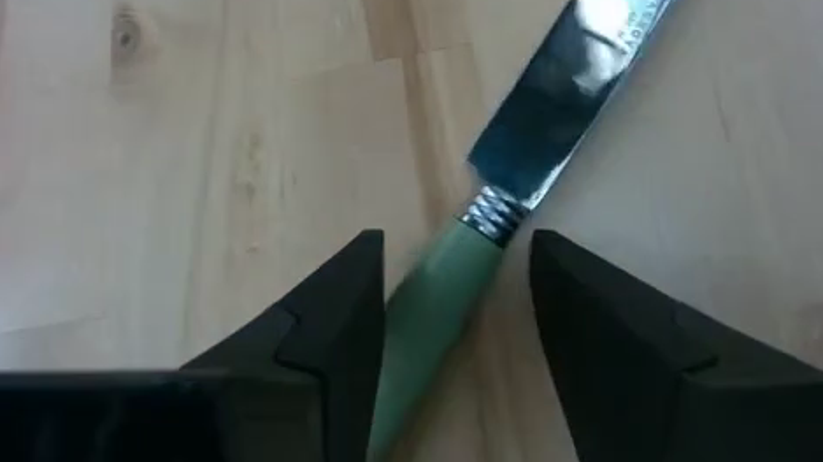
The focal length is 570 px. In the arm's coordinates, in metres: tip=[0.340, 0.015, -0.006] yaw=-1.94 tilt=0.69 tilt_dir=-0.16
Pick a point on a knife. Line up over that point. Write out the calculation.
Knife: at (546, 185)
Spot straight below the gripper: (461, 254)
Gap right in the picture ≈ 0.016 m
Gap up in the picture ≈ 0.013 m
Picture right, in the arm's axes = (cos(yaw), sin(yaw)) = (cos(-1.94), sin(-1.94)) = (-0.361, -0.933)
Picture up, in the arm's axes = (-sin(yaw), cos(yaw)) = (0.933, -0.361)
Move = gap right × picture right + gap up × picture up = 0.016 × (-0.361, -0.933) + 0.013 × (0.933, -0.361) = (0.006, -0.020) m
New position = tip + move = (0.340, 0.015) + (0.006, -0.020) = (0.346, -0.005) m
Length of the move = √(0.006² + (-0.020)²) = 0.021 m
Lined up already (within 0.02 m)? 0.021 ≥ 0.02, so no
